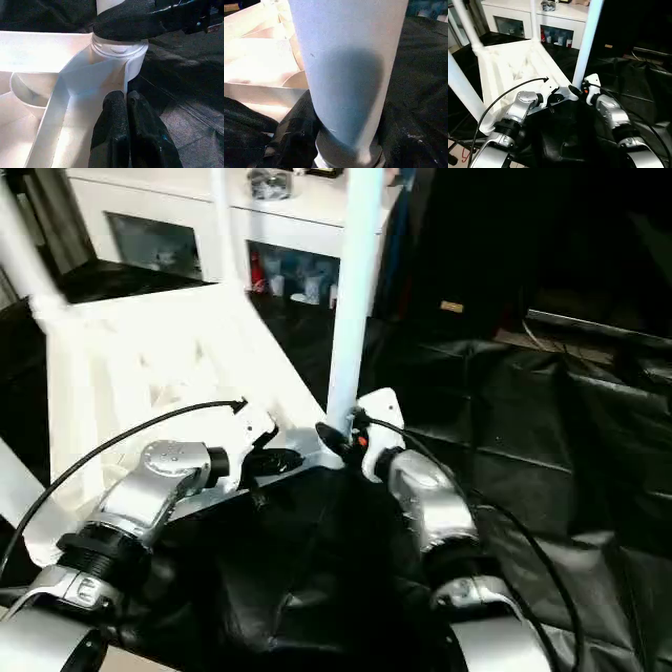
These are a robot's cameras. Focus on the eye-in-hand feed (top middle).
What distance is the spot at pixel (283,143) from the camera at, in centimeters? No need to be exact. 6 centimeters
